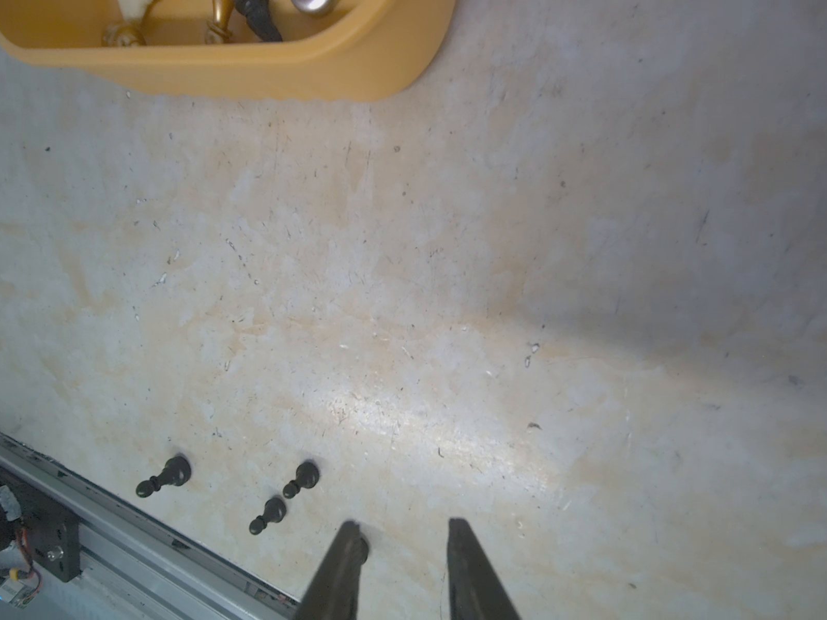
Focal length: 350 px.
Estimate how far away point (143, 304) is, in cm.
25.9
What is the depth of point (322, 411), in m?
0.217
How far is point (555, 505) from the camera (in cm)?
17.5
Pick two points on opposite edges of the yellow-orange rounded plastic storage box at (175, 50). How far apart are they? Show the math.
Real size: about 20.7 cm
Opposite edges: (6, 50), (437, 50)
Apparent size = 437 - 6 = 431 px
